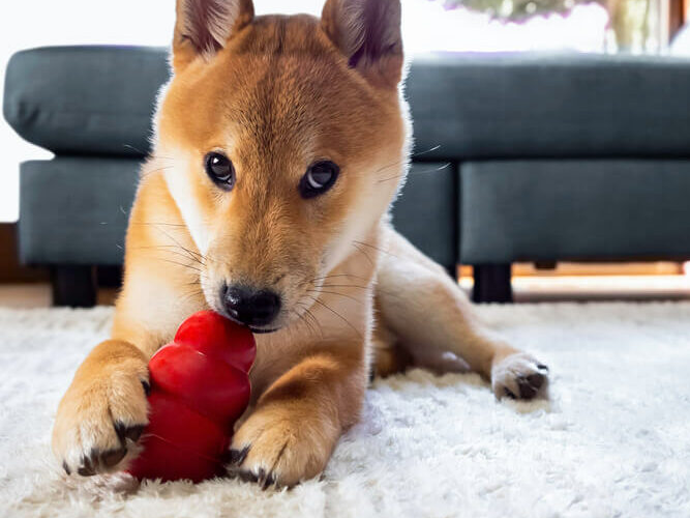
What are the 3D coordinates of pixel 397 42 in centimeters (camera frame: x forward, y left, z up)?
(112, -8, 34)

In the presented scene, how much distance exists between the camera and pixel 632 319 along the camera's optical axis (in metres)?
2.04

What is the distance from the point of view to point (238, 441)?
31.0 inches

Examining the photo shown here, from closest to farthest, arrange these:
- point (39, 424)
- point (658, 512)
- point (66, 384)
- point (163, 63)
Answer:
point (658, 512) < point (39, 424) < point (66, 384) < point (163, 63)

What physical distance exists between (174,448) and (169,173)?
42cm

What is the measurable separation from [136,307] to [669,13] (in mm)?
4486

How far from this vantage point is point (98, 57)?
7.65ft

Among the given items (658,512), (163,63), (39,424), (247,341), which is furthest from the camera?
(163,63)

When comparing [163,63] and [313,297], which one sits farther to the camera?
[163,63]

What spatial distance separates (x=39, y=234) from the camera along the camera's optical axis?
238 cm

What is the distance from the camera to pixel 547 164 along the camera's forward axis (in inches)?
92.3

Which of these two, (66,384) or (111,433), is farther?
(66,384)

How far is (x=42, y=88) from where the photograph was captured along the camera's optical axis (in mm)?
2321

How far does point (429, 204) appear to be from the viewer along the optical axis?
2.35 metres

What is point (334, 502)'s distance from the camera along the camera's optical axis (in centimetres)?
70

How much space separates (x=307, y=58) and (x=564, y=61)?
1.62 metres

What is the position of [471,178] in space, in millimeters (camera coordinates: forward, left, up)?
(2351, -425, 270)

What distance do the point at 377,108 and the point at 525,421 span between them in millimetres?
508

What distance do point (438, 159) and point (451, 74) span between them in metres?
0.28

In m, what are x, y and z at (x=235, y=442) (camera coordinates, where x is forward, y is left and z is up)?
(0.79, 0.12, -0.20)

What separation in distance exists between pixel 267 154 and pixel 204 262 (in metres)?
0.15

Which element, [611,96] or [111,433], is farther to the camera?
[611,96]

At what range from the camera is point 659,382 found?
3.98ft
